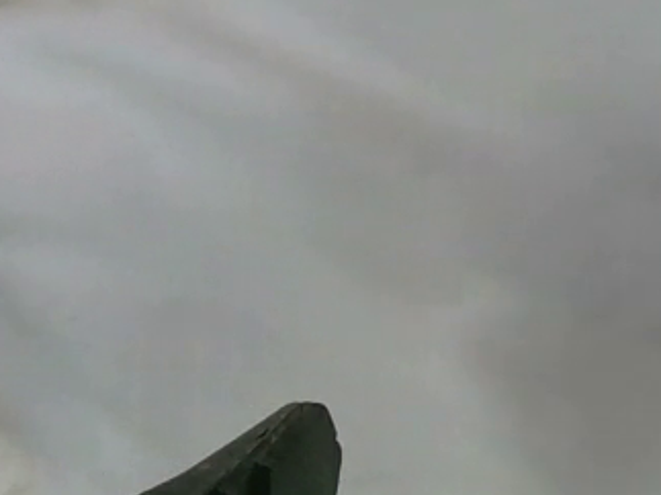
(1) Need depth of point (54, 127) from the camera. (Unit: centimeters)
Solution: Maybe 25.7 centimeters.
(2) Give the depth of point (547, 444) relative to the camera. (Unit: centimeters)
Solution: Its depth is about 20.9 centimeters.
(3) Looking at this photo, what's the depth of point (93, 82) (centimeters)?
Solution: 24.5 centimeters or so.
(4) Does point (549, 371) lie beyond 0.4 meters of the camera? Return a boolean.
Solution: false
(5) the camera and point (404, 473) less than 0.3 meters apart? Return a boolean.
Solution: true
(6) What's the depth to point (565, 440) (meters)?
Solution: 0.206 meters, roughly.
